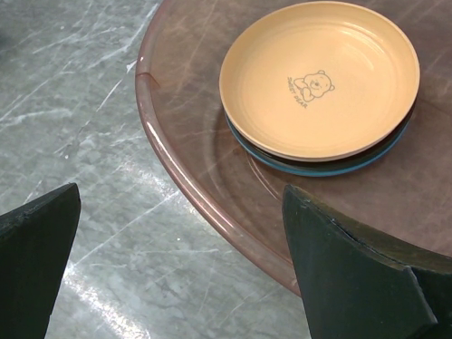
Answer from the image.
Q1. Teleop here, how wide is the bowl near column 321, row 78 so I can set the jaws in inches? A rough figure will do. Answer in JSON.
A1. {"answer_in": 8}

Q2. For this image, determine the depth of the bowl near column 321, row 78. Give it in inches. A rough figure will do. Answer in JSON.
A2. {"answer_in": 15}

